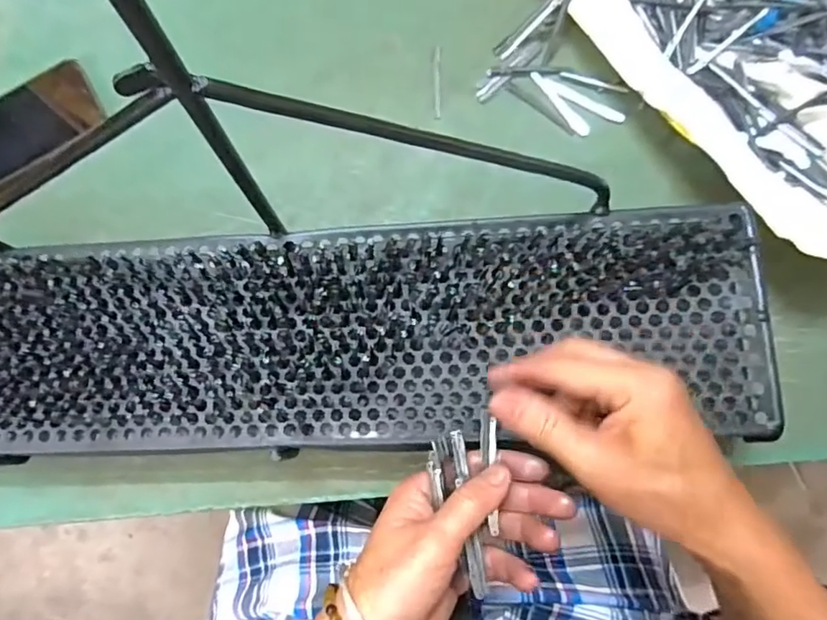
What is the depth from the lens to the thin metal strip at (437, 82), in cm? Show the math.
Edge pixels: (436, 46), (437, 120)
True size parallel to the image plane ≈ 5.9 cm
Size in pixels = sqrt((437 - 436)^2 + (120 - 46)^2) = 74 px
Focal length ≈ 550 px
Distance = focal length * true size / size in pixels = 550 * 5.9 / 74 = 43.9 cm
